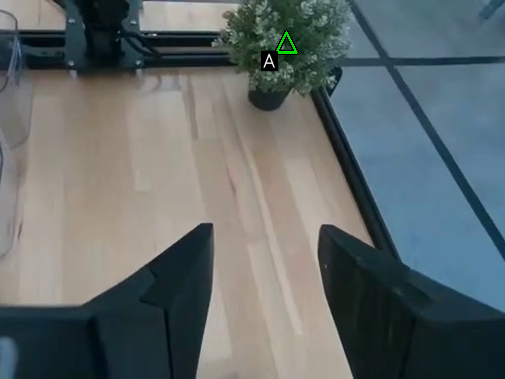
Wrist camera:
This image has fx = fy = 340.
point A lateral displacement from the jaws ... Right by 5.9 centimeters.
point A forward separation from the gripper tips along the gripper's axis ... 40.5 centimeters.
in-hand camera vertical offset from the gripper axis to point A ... Up by 7.8 centimeters.
